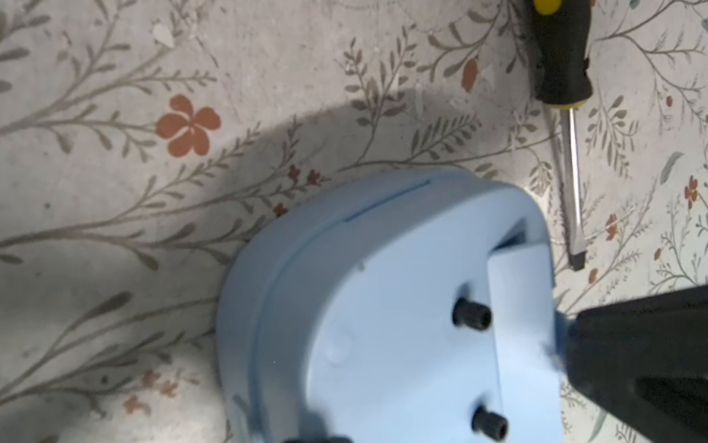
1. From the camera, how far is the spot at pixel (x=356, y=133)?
5.5 in
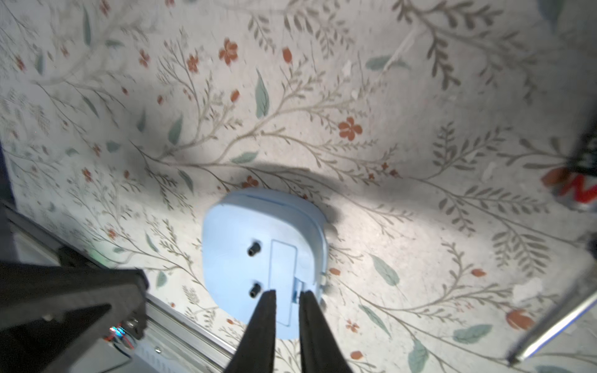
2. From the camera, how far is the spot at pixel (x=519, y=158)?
4.3 in
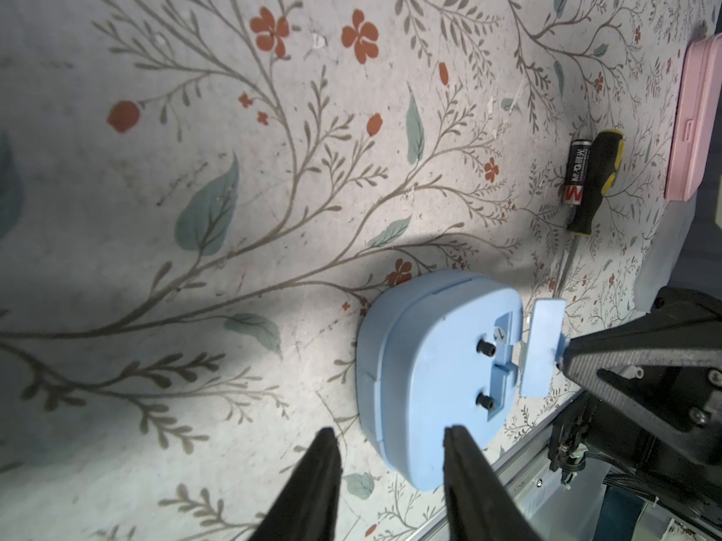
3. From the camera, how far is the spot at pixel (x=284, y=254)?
4.6 in
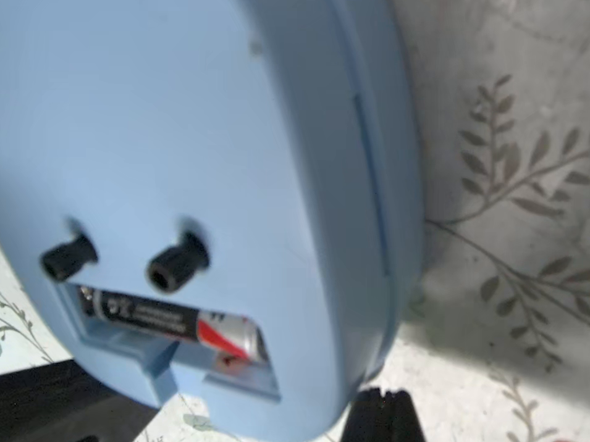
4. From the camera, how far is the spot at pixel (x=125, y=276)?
3.4 in
